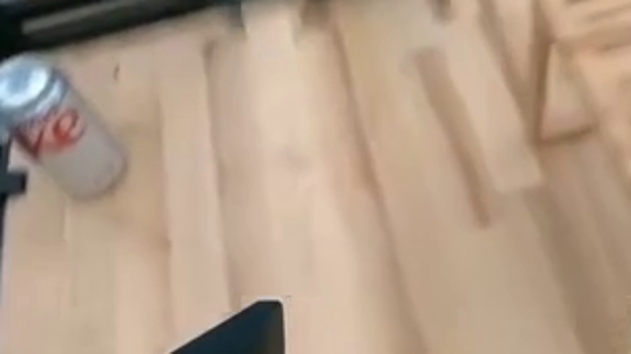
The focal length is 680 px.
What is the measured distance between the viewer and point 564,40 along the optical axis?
41.2 centimetres

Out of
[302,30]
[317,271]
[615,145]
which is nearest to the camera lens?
[615,145]

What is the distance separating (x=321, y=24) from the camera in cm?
70.2

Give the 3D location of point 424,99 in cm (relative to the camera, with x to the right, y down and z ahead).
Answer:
(10.2, -7.1, 62.2)

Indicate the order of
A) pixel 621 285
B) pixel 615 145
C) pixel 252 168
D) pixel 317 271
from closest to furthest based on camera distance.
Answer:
pixel 615 145 → pixel 621 285 → pixel 317 271 → pixel 252 168

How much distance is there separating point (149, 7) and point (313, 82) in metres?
0.210

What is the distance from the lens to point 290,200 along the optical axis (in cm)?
59.2

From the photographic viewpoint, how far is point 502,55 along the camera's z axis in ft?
2.069

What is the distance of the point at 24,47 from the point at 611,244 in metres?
0.616

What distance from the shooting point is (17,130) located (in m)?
0.564

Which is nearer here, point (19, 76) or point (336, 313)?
point (336, 313)

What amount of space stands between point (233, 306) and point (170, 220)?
0.346ft

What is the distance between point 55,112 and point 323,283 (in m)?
0.248

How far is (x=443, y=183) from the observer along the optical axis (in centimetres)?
56.8

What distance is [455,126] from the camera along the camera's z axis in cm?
59.7

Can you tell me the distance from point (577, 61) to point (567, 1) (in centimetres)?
5.2

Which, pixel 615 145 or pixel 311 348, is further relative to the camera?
pixel 311 348

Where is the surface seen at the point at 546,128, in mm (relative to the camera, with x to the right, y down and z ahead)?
(199, -42, 569)

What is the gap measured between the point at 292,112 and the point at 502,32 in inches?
8.47

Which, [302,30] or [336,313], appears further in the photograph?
[302,30]

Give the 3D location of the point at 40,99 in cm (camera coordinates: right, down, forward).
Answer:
(-20.7, -5.9, 55.3)

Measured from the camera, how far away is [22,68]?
0.569 meters

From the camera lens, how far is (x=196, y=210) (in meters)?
0.608
